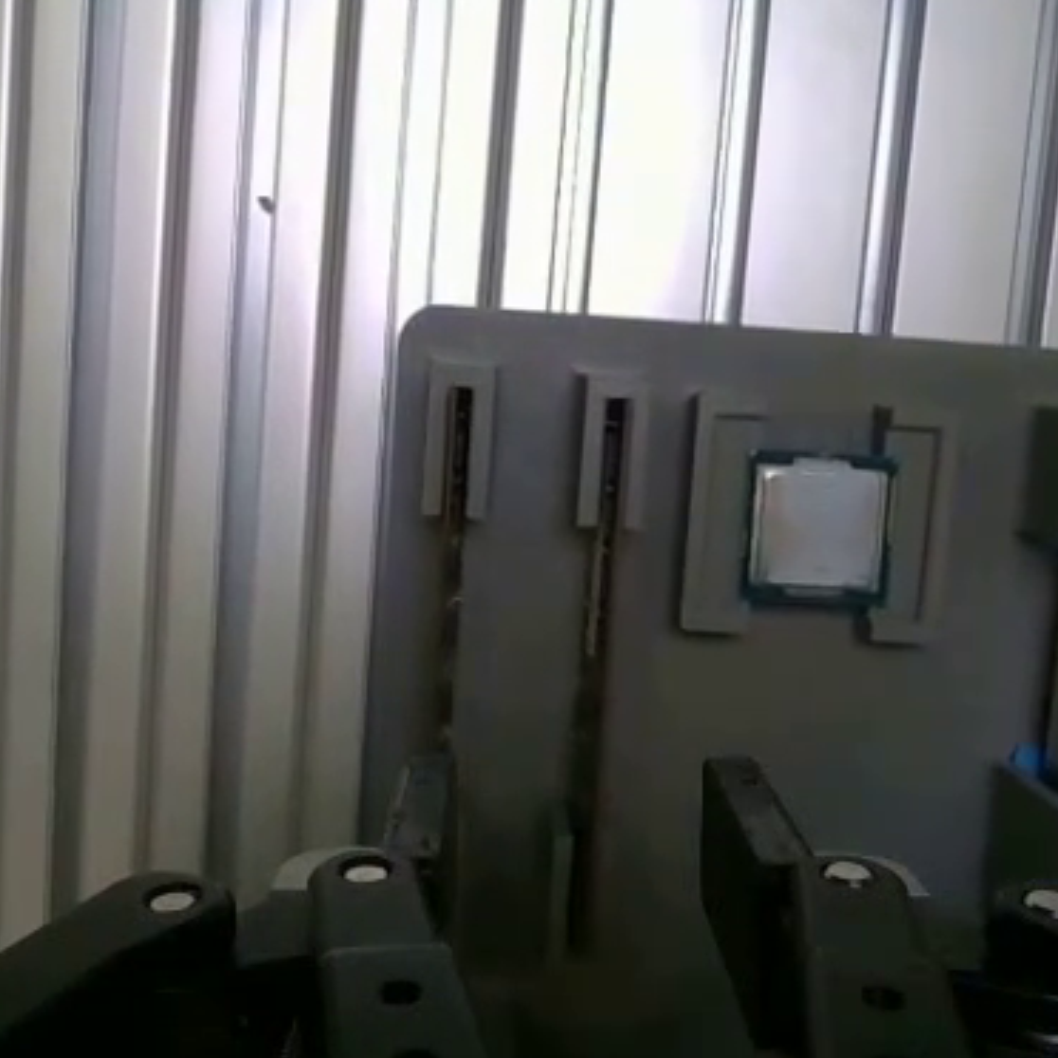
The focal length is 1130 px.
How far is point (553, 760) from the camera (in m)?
0.285
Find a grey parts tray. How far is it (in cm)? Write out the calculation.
Pixel: (544, 433)
Edges: (369, 680), (1039, 729)
Apparent size = √((1039 - 369)² + (729 - 680)²) = 672 px
Real size ≈ 17.3 cm
Distance from the camera = focal length × real size / apparent size = 1130 × 17.3 / 672 = 29.1 cm
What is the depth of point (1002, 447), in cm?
28.0
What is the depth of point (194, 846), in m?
0.295
